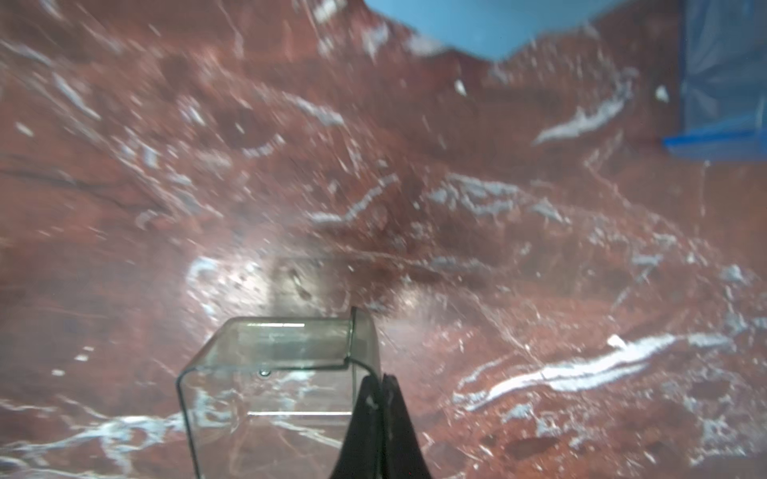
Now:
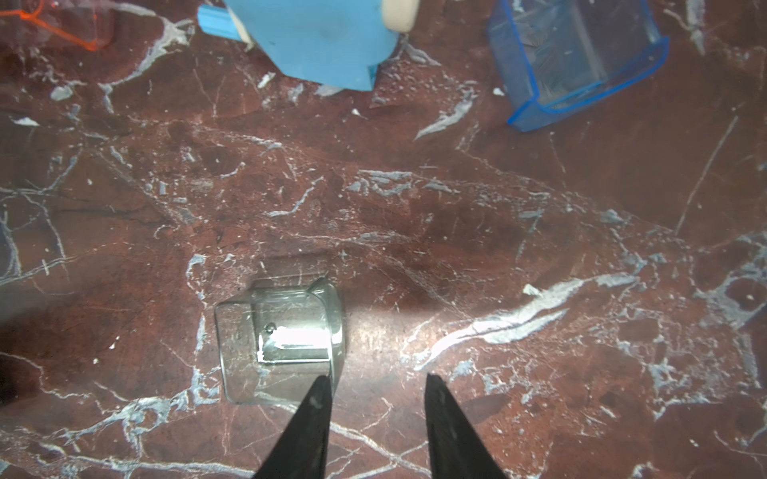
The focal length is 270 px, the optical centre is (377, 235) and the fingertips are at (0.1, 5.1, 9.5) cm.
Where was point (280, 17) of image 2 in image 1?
out of view
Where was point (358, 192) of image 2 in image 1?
[441, 203]
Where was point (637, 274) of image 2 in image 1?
[732, 336]
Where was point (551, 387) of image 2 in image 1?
[603, 433]
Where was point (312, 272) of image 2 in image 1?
[363, 297]
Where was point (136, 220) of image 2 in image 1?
[109, 200]
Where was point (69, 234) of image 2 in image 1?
[2, 206]
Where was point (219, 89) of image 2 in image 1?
[249, 9]
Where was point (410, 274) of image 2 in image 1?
[485, 311]
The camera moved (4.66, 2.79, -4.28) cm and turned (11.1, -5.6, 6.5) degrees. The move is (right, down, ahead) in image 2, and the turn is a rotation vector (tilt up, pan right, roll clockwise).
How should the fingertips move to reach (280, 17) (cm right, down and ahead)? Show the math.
Same point in image 1: out of view, so can't triangulate
Depth ≈ 9.1 cm
Right of the camera ≈ -3.3 cm
Down from the camera ≈ -6.8 cm
From the fingertips = (right, down, depth) - fingertips = (-3.3, -6.8, 9.1) - (0.1, 5.1, 9.5) = (-3.4, -11.9, -0.4) cm
Between the fingers? no
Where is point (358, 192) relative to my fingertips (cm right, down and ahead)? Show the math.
Same point in image 1: (441, 203)
Lens distortion: small
Without the rotation = (441, 203) rotated by (-11.1, 5.6, -6.5) degrees = (468, 247)
Shift in x = 468 - 358 = 110 px
Pixels from centre = 468 - 377 = 91 px
Depth = (focal length * move right - pixels from centre * move ahead) / shift = (270 * 4.66 - 91 * (-4.28)) / 110 = (1258.2 - (-389.48)) / 110 = 1647.68 / 110 = 15.0 cm
Right of the camera = (x - centre x) * depth / focal length = (358 - 377) * 15.0 / 270 = -1.1 cm
Down from the camera = (y - centre y) * depth / focal length = (192 - 235) * 15.0 / 270 = -2.4 cm
From the fingertips = (right, down, depth) - fingertips = (-1.1, -2.4, 15.0) - (0.1, 5.1, 9.5) = (-1.2, -7.5, 5.5) cm
Between the fingers? no
